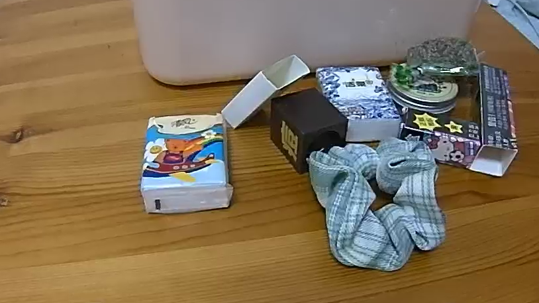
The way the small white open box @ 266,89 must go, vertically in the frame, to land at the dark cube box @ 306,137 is down.
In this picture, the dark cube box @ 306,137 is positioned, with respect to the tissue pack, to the right.
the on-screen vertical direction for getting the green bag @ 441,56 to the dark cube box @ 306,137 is down
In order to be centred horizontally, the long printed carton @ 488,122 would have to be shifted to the left.
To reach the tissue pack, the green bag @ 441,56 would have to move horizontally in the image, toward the left.
